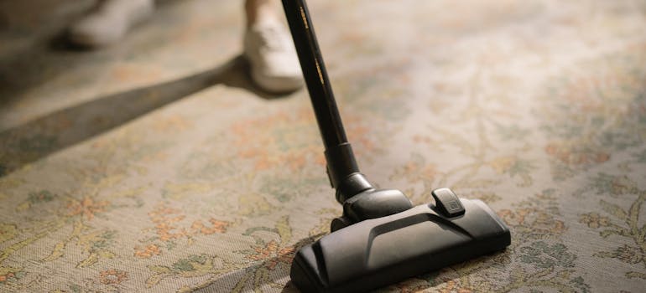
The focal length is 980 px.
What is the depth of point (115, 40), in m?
2.242
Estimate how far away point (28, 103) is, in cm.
196.3
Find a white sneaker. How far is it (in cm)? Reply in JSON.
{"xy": [273, 57], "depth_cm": 197.5}
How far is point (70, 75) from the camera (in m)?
2.086
